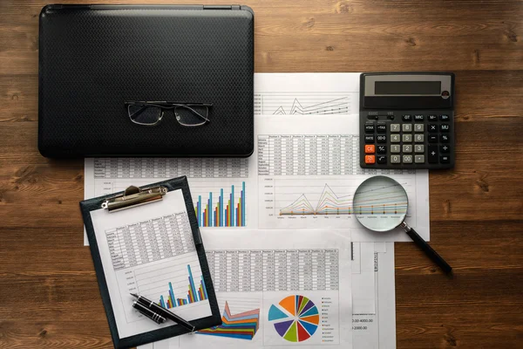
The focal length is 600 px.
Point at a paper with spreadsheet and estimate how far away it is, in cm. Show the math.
Location: (150, 263)
Edges: (139, 207), (167, 325)
Size in pixels = sqrt((167 - 139)^2 + (325 - 207)^2) = 121 px
Real size ≈ 20.6 cm
Depth = focal length * real size / size in pixels = 600 * 20.6 / 121 = 102.1 cm
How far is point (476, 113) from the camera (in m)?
1.042
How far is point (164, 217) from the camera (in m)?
1.022
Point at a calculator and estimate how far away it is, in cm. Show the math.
Location: (407, 120)
Edges: (405, 168), (408, 72)
Size in pixels = sqrt((408 - 405)^2 + (168 - 72)^2) = 96 px
Real size ≈ 16.3 cm
Depth = focal length * real size / size in pixels = 600 * 16.3 / 96 = 101.9 cm
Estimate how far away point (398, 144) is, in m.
1.024
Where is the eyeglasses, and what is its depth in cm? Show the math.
Location: (160, 107)
Edges: (127, 111), (208, 113)
Size in pixels = sqrt((208 - 127)^2 + (113 - 111)^2) = 81 px
Real size ≈ 13.3 cm
Depth = focal length * real size / size in pixels = 600 * 13.3 / 81 = 98.5 cm
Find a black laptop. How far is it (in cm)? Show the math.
Location: (146, 81)
Edges: (40, 81), (253, 79)
Size in pixels = sqrt((253 - 40)^2 + (81 - 79)^2) = 213 px
Real size ≈ 35.0 cm
Depth = focal length * real size / size in pixels = 600 * 35.0 / 213 = 98.6 cm
